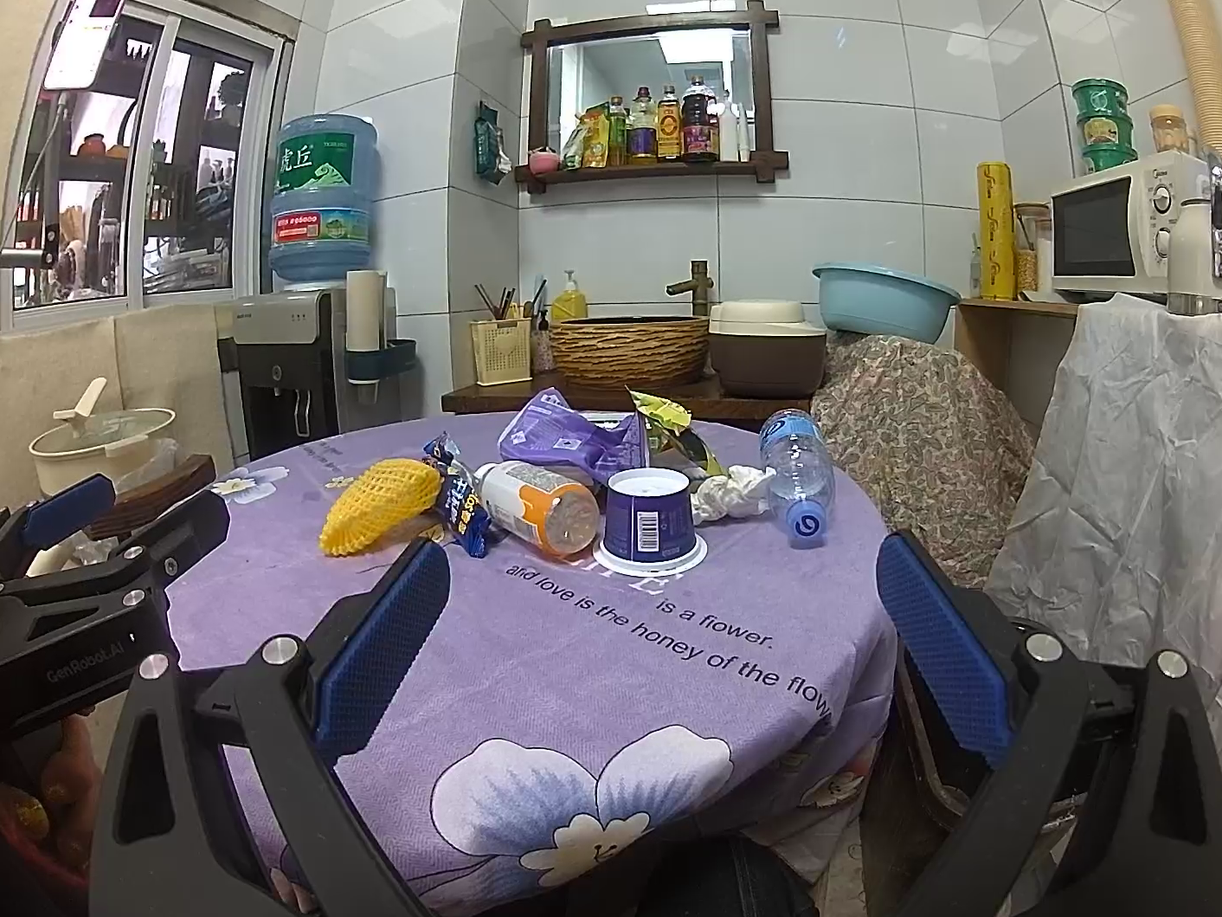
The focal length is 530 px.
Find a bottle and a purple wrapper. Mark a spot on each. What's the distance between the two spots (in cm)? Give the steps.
Bottle: pixel (793, 447), depth ≈ 46.9 cm
Purple wrapper: pixel (548, 431), depth ≈ 48.3 cm
Difference in the image plane ≈ 22.4 cm
Depth difference = 48.3 − 46.9 = 1.4 cm
Total distance = √(difference in the image plane² + depth difference²) = √(22.4² + 1.4²) = 22.4 cm
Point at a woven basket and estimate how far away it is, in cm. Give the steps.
Position in the image: (620, 349)
Opposite edges: (629, 318), (629, 386)
Size in pixels = 386 − 318 = 68 px
True size ≈ 14.1 cm
Distance = focal length × true size / size in pixels = 530 × 14.1 / 68 = 109.9 cm
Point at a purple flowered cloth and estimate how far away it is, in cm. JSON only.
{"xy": [572, 708], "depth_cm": 23.3}
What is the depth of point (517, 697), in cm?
23.7
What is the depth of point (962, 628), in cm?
7.4
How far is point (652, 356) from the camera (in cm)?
108.7
